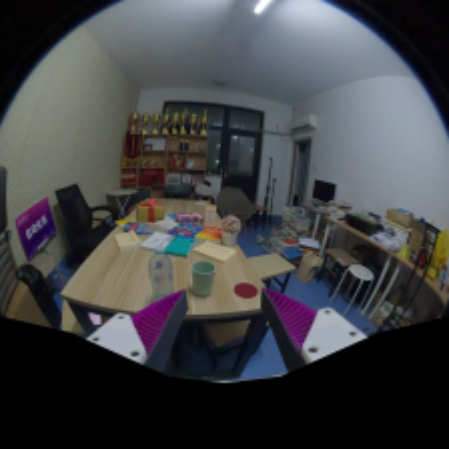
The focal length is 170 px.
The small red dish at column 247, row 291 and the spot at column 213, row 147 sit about 327 cm from each other.
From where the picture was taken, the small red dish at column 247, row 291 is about 62 cm away.
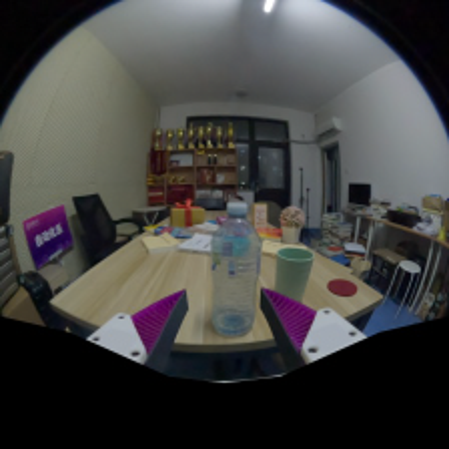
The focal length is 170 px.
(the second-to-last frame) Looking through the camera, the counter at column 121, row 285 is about 54 cm away.
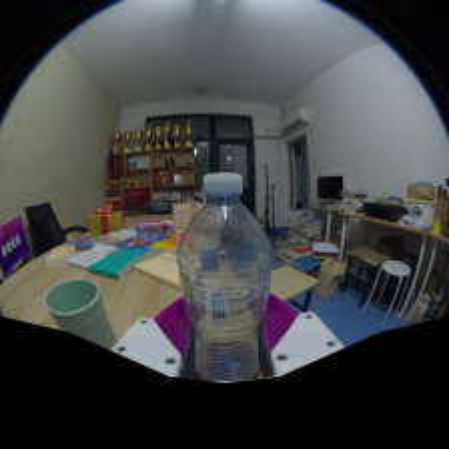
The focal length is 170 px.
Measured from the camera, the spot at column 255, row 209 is 345 cm away.
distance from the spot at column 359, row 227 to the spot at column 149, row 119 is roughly 394 cm
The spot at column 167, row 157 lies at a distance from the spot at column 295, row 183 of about 257 cm.
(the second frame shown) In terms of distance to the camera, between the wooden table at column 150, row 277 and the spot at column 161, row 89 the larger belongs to the spot at column 161, row 89.
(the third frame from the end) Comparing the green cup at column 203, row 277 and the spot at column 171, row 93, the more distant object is the spot at column 171, row 93.
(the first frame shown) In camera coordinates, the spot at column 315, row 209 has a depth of 244 cm.
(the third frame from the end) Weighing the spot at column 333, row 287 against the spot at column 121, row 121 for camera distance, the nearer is the spot at column 333, row 287.
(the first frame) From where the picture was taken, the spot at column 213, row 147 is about 333 cm away.
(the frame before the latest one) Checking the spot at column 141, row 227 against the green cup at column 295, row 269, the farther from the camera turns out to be the spot at column 141, row 227.
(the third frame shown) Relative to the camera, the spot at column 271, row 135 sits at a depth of 327 cm.
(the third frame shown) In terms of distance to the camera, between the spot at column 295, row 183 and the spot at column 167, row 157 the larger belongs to the spot at column 295, row 183.
